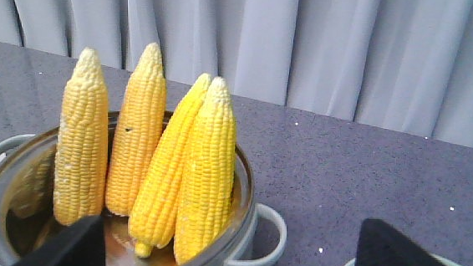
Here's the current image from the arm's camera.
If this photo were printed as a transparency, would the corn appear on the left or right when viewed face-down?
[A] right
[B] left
A
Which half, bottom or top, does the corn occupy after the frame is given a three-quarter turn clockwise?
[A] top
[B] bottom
B
